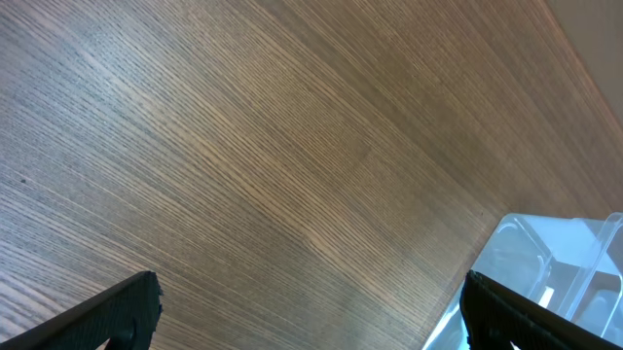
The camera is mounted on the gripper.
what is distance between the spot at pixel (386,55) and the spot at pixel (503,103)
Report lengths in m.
0.153 m
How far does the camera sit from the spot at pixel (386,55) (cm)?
27.7 cm
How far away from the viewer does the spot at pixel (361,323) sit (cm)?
27.8 cm
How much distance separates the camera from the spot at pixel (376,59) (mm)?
274 mm
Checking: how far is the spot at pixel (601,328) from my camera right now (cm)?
31.1 cm
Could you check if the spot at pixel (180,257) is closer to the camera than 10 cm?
Nope
